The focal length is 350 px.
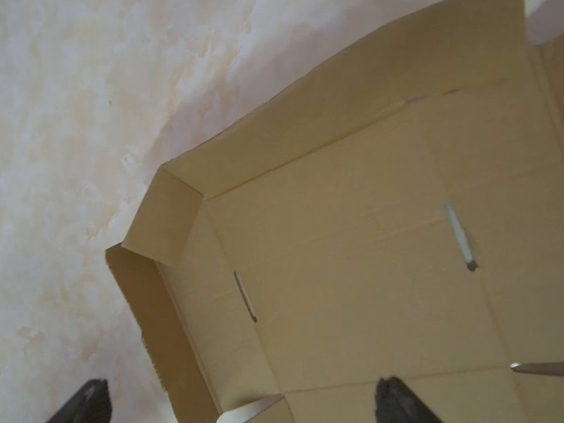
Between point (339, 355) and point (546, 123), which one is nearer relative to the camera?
point (546, 123)

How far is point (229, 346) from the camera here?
0.28 metres

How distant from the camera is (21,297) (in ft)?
1.22

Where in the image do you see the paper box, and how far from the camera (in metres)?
(364, 266), 0.235 metres

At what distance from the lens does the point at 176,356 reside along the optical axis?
24.7cm

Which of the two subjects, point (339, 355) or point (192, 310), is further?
point (192, 310)

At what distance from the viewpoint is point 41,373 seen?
38.1 centimetres

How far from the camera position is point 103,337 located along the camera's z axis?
0.33 m

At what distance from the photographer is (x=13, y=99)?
320 mm

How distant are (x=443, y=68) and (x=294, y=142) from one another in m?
0.09

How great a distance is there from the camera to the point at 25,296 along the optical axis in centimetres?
36.7

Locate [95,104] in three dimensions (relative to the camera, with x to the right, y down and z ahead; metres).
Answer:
(-0.166, -0.088, 0.286)

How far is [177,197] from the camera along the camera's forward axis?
0.23 m

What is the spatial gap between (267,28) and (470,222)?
166 millimetres

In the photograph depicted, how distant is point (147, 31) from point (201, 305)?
21.0cm

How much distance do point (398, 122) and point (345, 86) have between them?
4.3cm

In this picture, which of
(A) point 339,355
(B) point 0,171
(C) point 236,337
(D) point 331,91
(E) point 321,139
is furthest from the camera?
(B) point 0,171

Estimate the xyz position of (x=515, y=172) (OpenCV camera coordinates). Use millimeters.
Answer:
(121, -20, 200)
